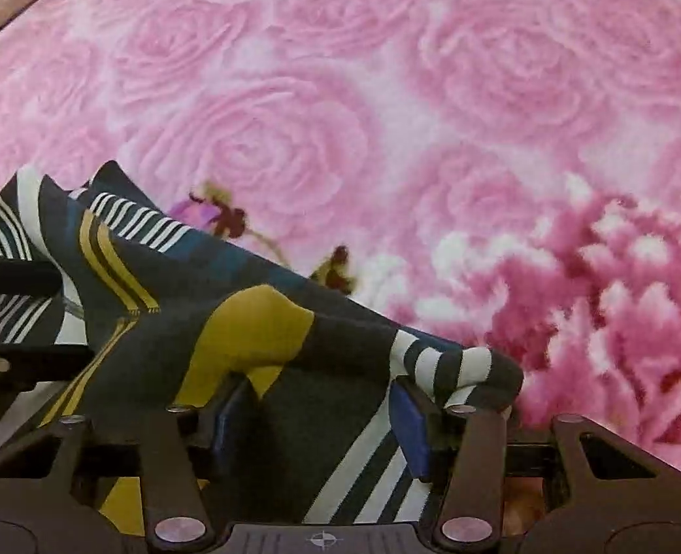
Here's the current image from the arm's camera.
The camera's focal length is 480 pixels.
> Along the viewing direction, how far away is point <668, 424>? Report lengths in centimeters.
15.7 cm
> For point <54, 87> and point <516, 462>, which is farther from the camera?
point <54, 87>
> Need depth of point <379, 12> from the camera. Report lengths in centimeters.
30.5 cm
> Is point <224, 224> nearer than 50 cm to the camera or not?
yes
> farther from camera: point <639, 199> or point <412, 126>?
point <412, 126>
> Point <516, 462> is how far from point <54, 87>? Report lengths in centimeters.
42.4 cm
